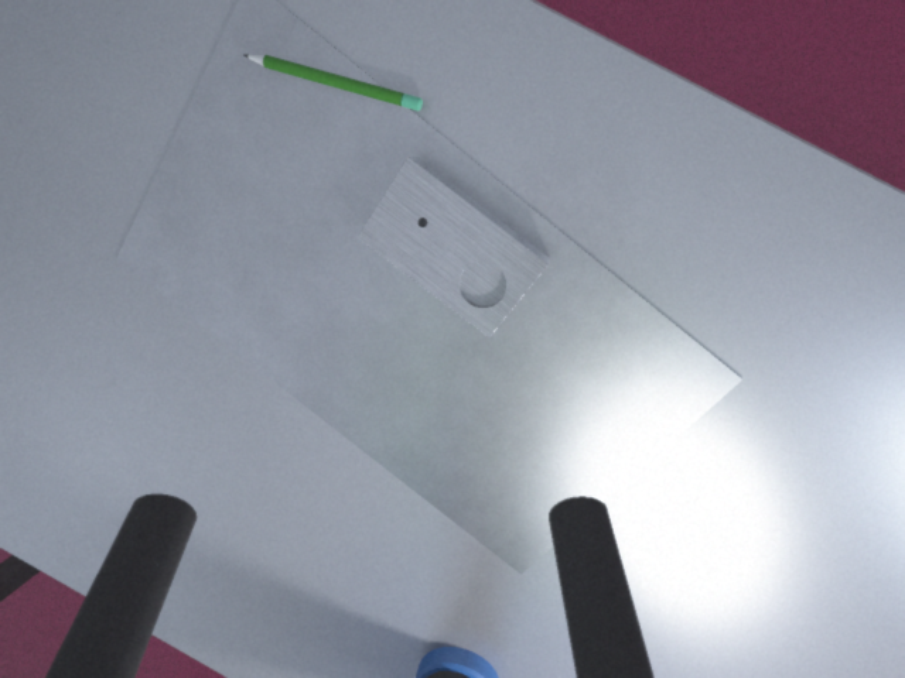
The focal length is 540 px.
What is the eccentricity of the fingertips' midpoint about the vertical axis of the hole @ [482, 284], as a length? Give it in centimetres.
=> 3.9 centimetres
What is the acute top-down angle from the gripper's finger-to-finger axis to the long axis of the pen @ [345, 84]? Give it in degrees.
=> 13 degrees
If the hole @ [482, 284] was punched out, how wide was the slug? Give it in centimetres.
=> 3.6 centimetres
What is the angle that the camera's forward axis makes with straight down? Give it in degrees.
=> 21 degrees
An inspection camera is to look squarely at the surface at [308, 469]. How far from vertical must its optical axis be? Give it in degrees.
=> 0 degrees
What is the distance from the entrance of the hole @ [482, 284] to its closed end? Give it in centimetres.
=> 0.7 centimetres
